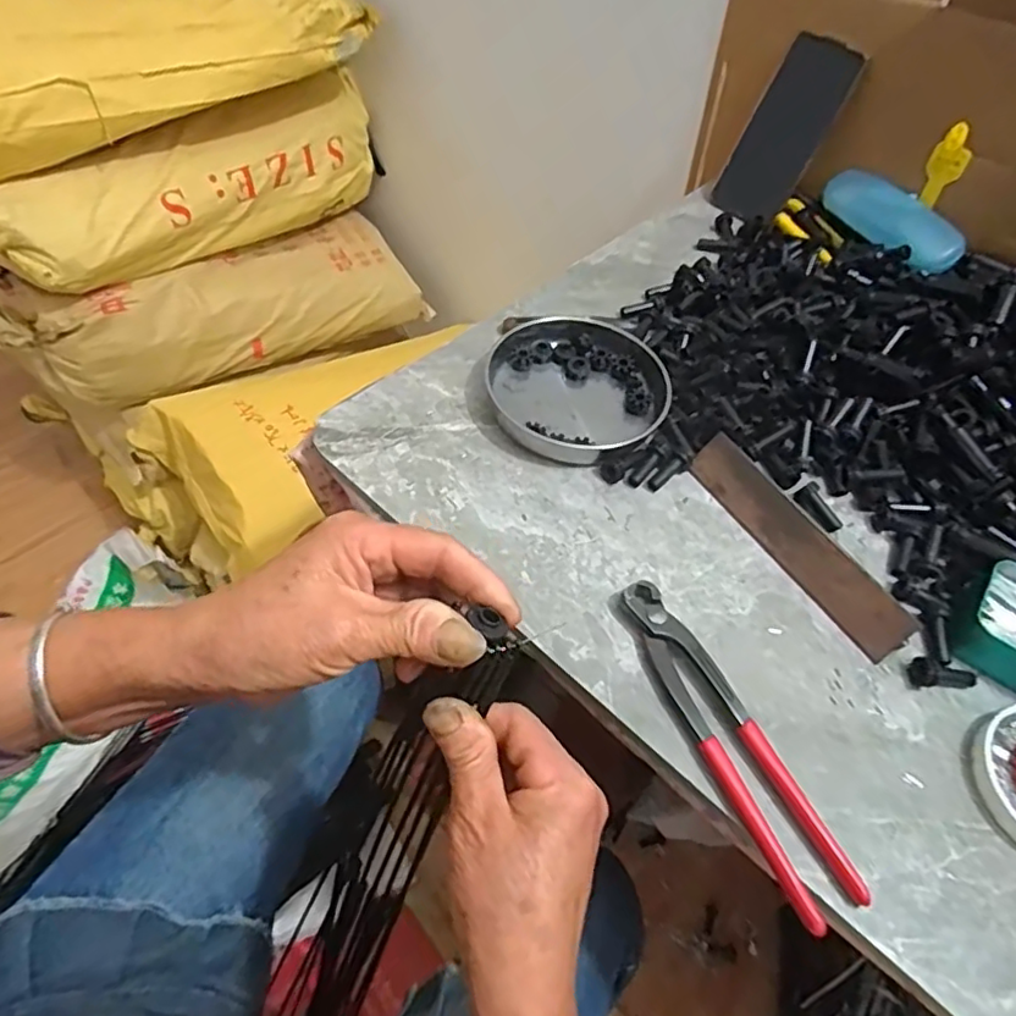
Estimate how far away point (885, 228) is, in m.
0.660
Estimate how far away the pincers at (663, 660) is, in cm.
38.9
